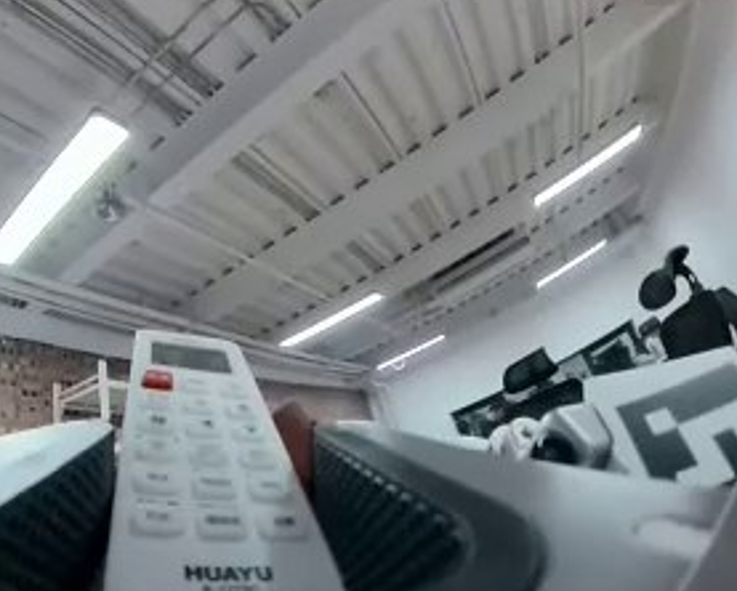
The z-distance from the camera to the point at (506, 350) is twenty feet.
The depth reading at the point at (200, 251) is eleven feet.
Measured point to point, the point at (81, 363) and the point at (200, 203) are five feet apart.
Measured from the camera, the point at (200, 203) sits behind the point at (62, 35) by five feet.
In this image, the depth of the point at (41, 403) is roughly seven feet.
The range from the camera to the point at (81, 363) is nine feet.
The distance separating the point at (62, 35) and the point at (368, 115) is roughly seven feet.
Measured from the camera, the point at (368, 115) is nine feet away.
